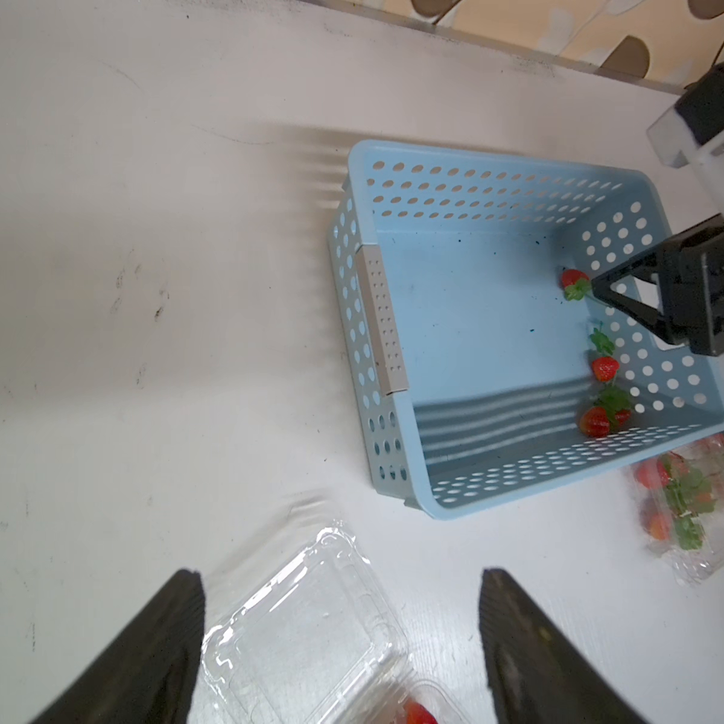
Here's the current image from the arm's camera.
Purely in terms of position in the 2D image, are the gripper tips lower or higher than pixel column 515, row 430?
The gripper tips are lower in the 2D image.

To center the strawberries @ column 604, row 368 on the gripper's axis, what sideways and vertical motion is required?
Move the gripper 240 millimeters right and 86 millimeters down.

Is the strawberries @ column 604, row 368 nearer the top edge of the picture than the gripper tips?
Yes.

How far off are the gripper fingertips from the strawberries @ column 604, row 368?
About 368 millimeters straight-line.

